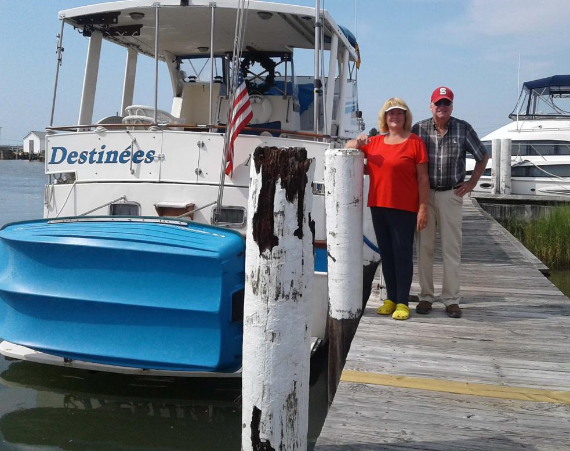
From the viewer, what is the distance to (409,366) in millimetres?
3689

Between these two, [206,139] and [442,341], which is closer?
[442,341]

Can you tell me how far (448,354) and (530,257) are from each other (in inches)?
187

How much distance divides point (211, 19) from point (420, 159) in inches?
149

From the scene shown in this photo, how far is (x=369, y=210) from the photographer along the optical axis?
7170 millimetres

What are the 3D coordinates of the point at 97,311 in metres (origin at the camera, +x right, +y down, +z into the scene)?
(-1.41, 0.65, 4.50)

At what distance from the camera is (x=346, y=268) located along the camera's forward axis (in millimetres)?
4407

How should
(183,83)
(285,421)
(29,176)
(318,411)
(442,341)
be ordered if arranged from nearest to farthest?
(285,421), (442,341), (318,411), (183,83), (29,176)

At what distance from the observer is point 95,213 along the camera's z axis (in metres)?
6.24

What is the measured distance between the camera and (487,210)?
16.2m

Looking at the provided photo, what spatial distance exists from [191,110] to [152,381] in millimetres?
4445

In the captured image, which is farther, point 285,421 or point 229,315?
point 229,315

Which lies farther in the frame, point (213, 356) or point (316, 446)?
point (213, 356)

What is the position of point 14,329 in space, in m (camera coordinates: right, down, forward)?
(-2.15, 0.82, 4.76)

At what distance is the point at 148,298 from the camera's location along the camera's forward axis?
172 inches

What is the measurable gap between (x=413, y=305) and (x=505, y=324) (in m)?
0.83

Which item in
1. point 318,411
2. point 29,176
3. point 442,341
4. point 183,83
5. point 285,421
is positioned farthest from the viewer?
point 29,176

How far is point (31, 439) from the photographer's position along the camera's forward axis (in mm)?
4887

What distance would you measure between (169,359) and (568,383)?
272 cm

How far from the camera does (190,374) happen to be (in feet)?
15.8

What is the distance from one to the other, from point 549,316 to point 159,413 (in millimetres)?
3474

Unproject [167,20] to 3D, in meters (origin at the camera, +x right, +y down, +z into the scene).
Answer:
(-1.45, -2.54, 7.30)

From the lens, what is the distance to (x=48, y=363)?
17.8 feet
